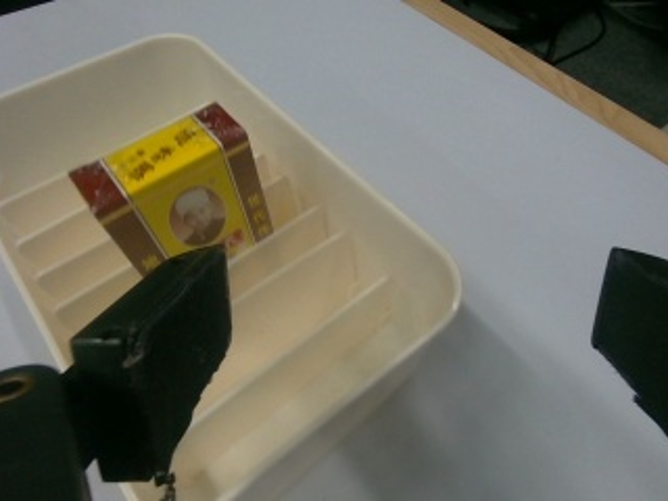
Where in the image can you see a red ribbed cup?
no red ribbed cup in view
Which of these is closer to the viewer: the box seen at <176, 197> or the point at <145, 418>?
the point at <145, 418>
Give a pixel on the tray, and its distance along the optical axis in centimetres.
<416, 259>, 19.0 centimeters
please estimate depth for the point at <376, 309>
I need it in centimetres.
about 22.6 centimeters
